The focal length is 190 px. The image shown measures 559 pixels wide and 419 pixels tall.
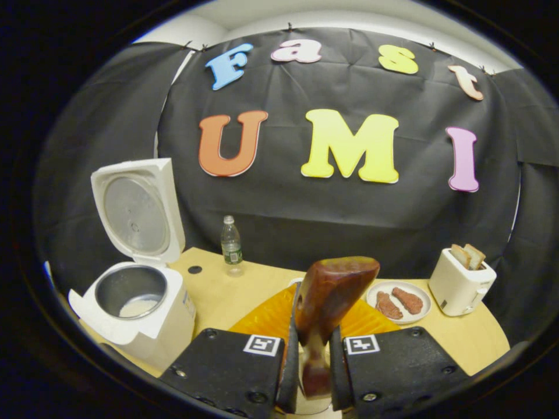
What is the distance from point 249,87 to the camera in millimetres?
629

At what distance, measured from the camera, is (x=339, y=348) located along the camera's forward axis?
61mm

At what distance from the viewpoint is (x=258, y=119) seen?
641 millimetres

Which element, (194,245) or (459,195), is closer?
(459,195)

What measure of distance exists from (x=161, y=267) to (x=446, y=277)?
72.2 cm

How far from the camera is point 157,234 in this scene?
0.298 metres

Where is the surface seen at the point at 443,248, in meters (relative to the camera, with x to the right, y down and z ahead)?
(0.664, 0.182, 0.532)

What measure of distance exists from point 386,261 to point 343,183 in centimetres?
38.3

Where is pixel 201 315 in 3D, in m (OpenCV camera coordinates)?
(-0.217, 0.299, 0.378)

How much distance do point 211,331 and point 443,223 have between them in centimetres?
80.5

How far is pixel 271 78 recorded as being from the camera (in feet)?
1.984

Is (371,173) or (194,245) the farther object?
(194,245)

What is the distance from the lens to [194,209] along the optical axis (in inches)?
29.19

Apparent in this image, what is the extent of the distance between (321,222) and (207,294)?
1.532 ft

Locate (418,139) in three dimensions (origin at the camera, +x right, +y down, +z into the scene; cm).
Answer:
(51.1, -31.3, 51.6)

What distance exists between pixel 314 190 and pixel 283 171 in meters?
0.135

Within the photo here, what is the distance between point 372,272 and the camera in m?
0.064

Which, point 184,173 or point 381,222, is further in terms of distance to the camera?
point 184,173

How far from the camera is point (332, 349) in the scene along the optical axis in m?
0.063

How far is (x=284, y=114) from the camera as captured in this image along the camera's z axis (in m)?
0.622

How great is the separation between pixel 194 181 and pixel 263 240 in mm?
398
